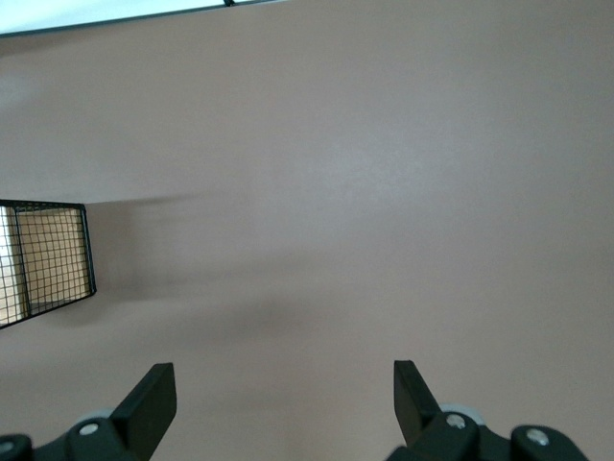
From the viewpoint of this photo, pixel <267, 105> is 606 millimeters away.
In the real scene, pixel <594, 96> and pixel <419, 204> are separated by 322 millimeters, point to point.
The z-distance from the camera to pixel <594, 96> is 584 millimeters.
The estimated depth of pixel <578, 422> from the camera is 617 millimeters.
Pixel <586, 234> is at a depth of 598 millimeters.
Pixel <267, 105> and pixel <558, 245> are 528 millimeters apart.
